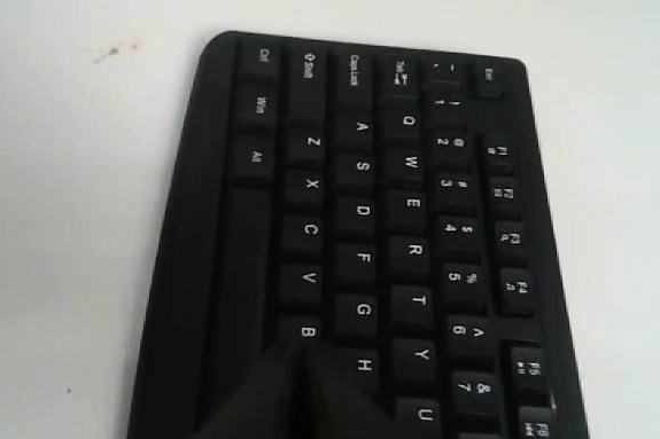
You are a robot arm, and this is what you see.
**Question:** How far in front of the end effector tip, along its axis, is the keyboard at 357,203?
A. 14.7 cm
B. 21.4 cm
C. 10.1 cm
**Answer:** C.

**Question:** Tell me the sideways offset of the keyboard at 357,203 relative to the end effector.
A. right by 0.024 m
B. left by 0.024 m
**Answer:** A.

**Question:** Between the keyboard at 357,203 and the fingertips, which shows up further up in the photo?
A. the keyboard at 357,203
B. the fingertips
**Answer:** A.

